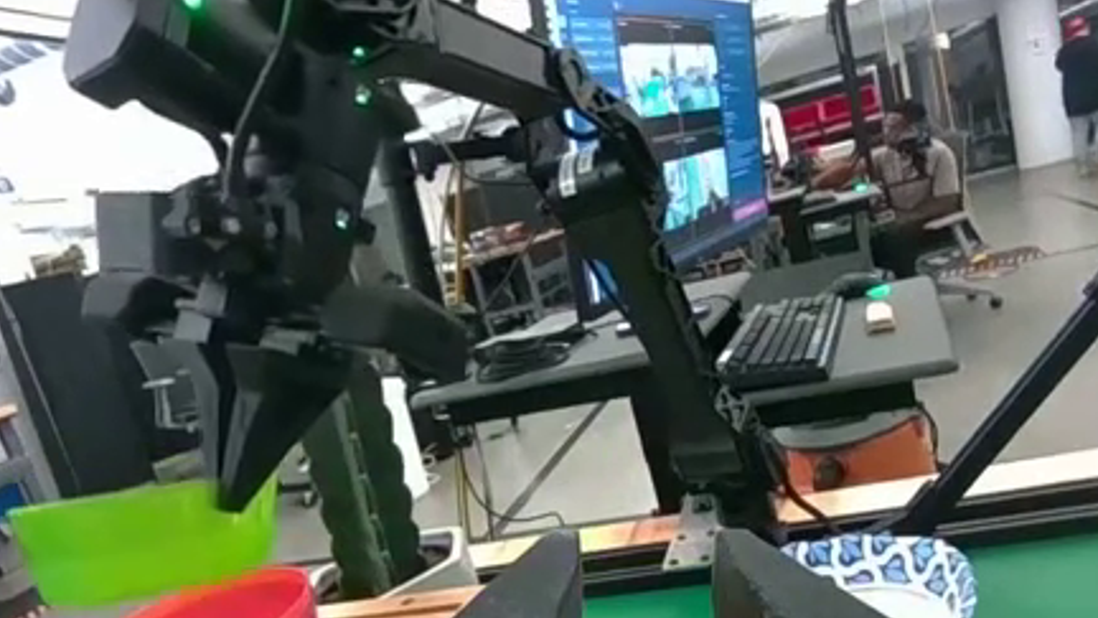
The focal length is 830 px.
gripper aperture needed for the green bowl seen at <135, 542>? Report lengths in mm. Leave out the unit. 50
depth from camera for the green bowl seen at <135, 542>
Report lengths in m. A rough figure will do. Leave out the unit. 0.36
